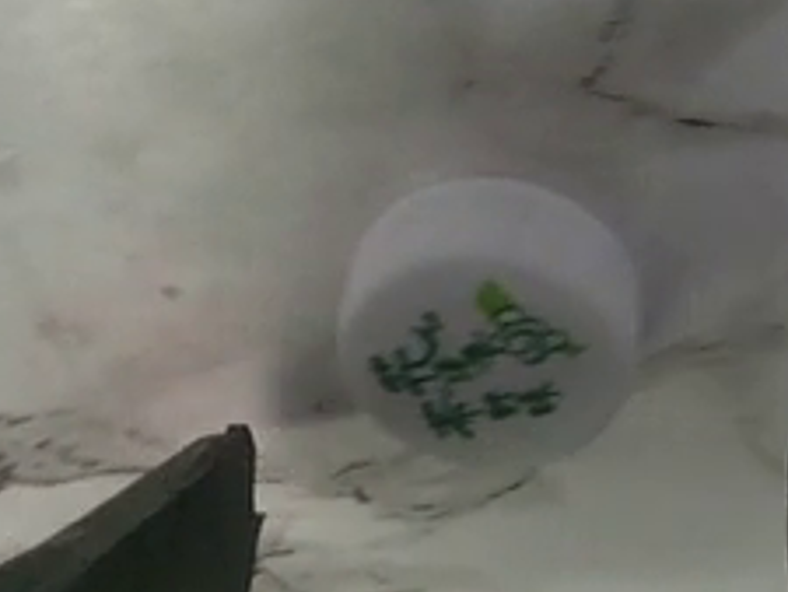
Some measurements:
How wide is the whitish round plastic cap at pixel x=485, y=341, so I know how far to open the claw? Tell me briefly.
Somewhere near 1.2 inches.
